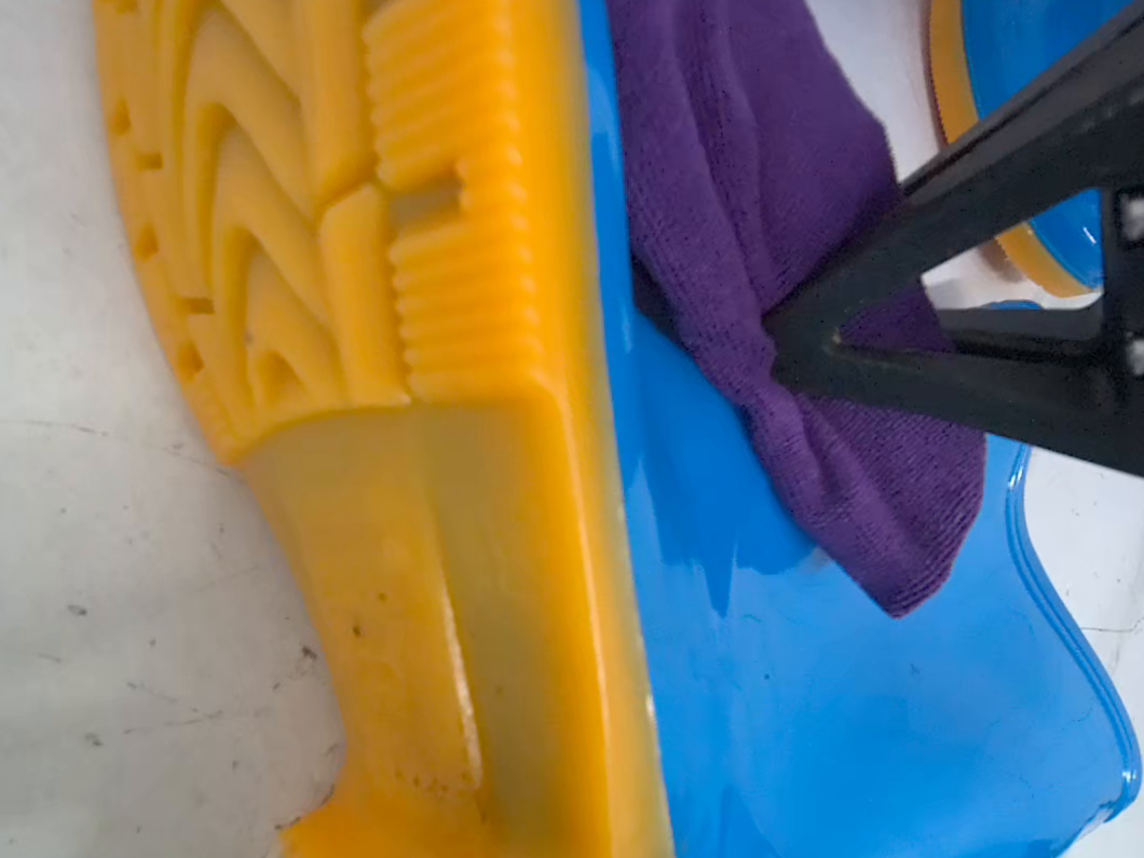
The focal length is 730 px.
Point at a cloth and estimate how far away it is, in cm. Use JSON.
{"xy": [759, 155], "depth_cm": 13.8}
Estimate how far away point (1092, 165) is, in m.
0.106
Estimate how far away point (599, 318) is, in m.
0.071
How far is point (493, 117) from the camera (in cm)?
6.1
